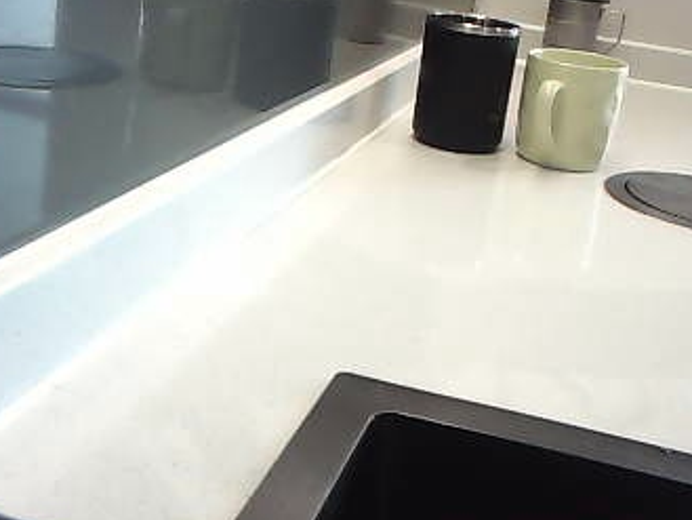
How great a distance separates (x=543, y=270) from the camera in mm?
594

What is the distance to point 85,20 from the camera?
0.405m

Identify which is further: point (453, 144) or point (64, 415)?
point (453, 144)

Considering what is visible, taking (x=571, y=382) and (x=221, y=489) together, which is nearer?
(x=221, y=489)

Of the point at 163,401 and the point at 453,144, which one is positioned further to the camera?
the point at 453,144

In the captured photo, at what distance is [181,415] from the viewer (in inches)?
15.79

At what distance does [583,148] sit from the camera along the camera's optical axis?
784mm

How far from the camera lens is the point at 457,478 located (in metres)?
0.393

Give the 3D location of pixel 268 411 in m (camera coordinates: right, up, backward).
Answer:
(-0.032, -0.063, -0.410)

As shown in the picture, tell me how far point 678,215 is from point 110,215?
45.3 cm

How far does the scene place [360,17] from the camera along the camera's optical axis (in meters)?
0.786

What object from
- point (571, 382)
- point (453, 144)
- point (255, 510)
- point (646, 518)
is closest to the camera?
point (255, 510)

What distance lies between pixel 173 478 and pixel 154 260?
0.147m

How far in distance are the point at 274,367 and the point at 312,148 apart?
0.278 meters

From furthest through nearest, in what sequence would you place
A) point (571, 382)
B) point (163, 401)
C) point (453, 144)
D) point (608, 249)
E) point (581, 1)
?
1. point (581, 1)
2. point (453, 144)
3. point (608, 249)
4. point (571, 382)
5. point (163, 401)

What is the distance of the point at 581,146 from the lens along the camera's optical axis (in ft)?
2.565

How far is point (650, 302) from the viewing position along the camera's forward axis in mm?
561

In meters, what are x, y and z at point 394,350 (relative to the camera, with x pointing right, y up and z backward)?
(0.024, -0.045, -0.474)

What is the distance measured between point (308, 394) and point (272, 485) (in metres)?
0.084

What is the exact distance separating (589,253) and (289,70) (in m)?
0.240

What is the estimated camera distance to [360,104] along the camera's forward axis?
79.8cm

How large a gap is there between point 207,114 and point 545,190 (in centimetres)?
32.2

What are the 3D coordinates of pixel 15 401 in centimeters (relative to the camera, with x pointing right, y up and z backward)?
(-12.9, -5.5, -39.3)
